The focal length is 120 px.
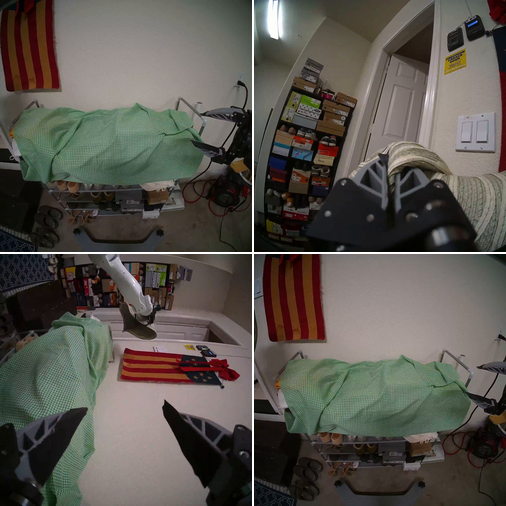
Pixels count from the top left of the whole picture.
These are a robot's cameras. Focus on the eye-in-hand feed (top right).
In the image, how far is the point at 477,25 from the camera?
36.8 centimetres

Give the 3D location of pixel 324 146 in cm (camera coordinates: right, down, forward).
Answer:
(-59.4, 21.5, 133.6)

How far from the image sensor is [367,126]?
1.257 meters

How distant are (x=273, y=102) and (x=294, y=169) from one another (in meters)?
3.073

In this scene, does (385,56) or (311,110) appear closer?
(311,110)

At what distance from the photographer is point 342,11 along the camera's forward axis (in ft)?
5.279

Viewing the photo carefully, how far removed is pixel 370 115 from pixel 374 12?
1.552m

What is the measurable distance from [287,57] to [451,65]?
4.171m

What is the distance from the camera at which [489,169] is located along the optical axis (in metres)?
0.263

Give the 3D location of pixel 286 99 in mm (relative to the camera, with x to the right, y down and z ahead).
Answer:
(-988, -275, 1225)

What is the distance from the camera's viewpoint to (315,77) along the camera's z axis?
4.522 ft

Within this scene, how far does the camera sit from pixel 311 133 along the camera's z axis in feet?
4.270

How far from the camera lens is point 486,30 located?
0.352 meters

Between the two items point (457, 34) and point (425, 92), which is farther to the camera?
point (425, 92)

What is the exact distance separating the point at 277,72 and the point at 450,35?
14.723 ft

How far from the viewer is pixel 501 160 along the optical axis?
231 mm

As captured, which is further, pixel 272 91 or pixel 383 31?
pixel 272 91
